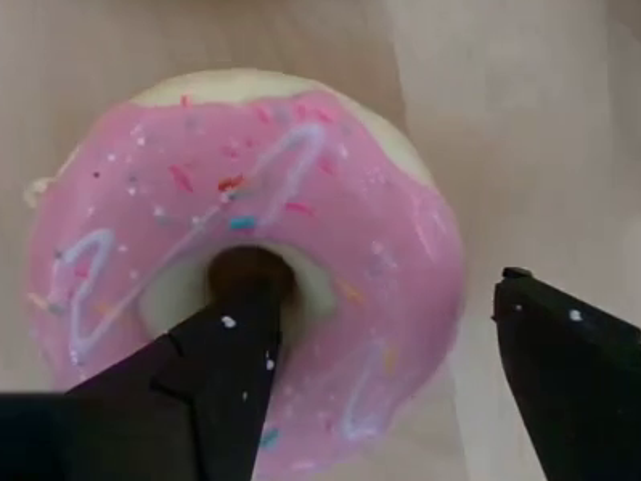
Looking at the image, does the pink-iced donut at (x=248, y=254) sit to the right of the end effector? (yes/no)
no
